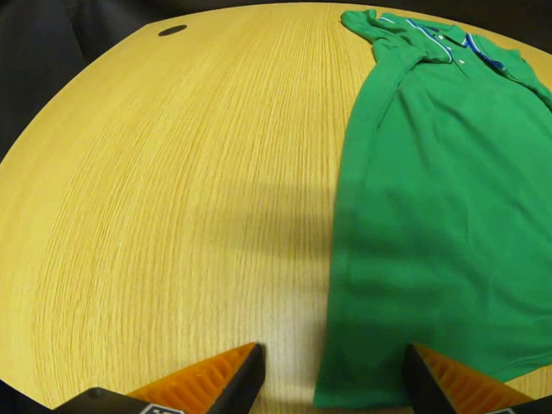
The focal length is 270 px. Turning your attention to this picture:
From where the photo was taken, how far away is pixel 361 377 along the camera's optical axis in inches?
3.76

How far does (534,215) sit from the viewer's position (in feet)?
0.34

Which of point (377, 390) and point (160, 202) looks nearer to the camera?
point (377, 390)

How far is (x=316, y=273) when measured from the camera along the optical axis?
0.12 meters

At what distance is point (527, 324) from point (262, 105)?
0.24 metres

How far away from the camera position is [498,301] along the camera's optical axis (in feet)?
0.30

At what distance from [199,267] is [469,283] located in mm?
142

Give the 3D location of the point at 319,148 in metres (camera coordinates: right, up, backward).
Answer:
(0.025, 0.040, -0.155)

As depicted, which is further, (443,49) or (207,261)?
(443,49)

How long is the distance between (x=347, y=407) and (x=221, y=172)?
161 millimetres

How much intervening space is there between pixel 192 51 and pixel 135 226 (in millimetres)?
251

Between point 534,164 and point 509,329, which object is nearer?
point 509,329

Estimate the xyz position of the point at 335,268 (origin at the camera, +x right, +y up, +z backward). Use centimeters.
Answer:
(2.8, -3.4, -12.1)

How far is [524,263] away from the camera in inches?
3.82

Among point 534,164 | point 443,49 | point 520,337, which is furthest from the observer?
point 443,49

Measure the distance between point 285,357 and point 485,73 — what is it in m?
0.32

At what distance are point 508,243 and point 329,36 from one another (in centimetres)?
29.1

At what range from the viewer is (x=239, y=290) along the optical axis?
0.411 feet

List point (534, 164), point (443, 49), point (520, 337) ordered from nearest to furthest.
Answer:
point (520, 337) < point (534, 164) < point (443, 49)

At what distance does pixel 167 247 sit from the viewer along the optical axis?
0.467 ft

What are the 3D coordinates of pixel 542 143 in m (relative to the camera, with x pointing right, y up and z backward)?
(0.207, 0.068, -0.125)

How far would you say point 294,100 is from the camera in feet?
0.59

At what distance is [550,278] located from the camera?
0.09 meters
